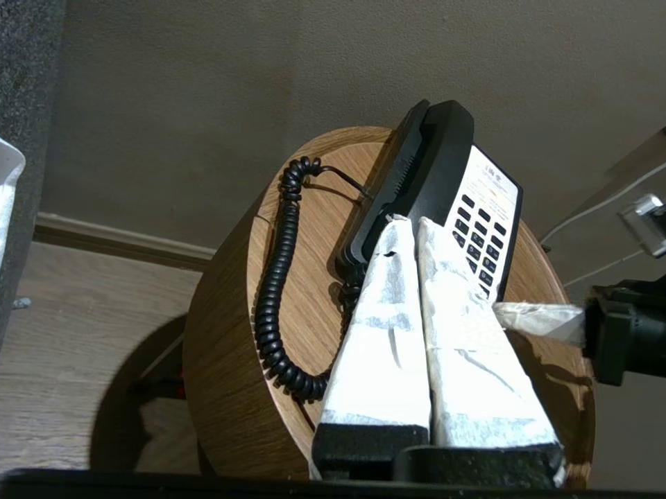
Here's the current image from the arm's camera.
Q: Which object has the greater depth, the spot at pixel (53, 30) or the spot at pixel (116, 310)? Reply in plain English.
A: The spot at pixel (116, 310) is the farther one.
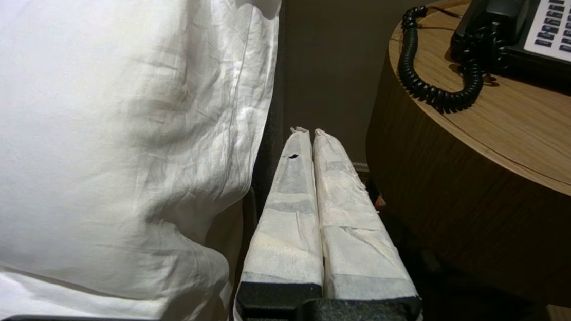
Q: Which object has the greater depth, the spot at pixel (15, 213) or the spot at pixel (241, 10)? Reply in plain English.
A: The spot at pixel (241, 10) is the farther one.
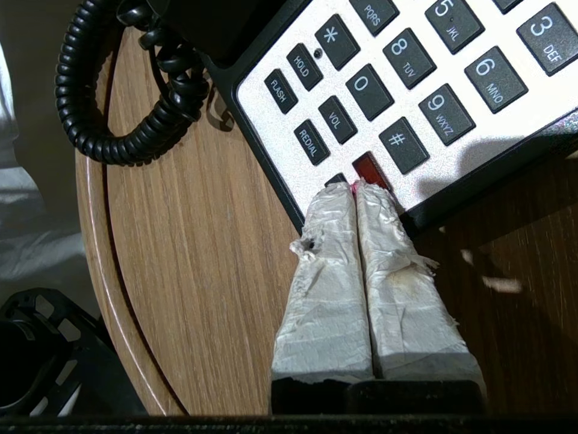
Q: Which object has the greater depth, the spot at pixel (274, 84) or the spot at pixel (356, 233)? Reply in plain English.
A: The spot at pixel (274, 84) is the farther one.
